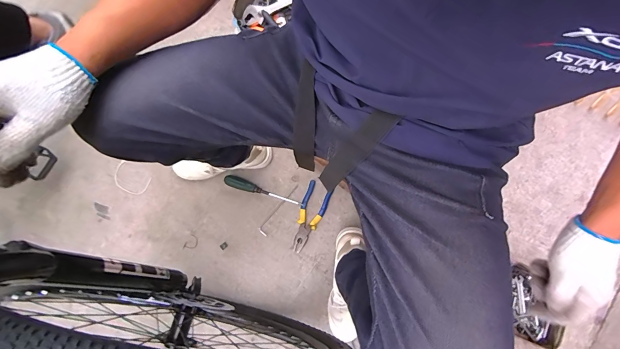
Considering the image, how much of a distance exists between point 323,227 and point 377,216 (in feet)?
1.476

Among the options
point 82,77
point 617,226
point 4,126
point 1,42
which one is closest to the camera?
point 4,126

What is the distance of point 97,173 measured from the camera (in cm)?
88.7

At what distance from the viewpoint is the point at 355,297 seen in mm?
494

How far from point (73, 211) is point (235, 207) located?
18.10 inches

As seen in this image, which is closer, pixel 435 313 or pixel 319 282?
pixel 435 313

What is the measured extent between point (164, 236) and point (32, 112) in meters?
0.618

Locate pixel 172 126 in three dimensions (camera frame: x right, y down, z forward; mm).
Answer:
(-184, -64, 410)

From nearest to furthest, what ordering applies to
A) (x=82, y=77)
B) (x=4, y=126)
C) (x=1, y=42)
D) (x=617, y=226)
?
(x=4, y=126), (x=82, y=77), (x=617, y=226), (x=1, y=42)

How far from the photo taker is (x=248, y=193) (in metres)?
0.860

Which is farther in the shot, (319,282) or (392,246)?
(319,282)

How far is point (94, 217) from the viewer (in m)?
0.877

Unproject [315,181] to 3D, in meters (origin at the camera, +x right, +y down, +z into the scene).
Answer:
(0.016, 0.019, 0.846)

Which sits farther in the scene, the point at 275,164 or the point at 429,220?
the point at 275,164

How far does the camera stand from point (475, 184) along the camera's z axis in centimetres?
37.4

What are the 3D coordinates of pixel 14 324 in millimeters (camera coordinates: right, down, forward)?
(-251, 127, 260)

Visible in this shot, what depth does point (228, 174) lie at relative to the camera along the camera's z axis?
881 millimetres

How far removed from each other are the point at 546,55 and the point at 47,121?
1.471 ft

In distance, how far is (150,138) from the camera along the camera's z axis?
40.8 centimetres

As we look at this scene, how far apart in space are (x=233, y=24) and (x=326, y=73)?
2.266 ft

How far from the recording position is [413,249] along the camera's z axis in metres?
0.344

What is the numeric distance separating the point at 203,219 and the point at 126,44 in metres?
0.570

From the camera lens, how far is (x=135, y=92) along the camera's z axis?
38.2 centimetres
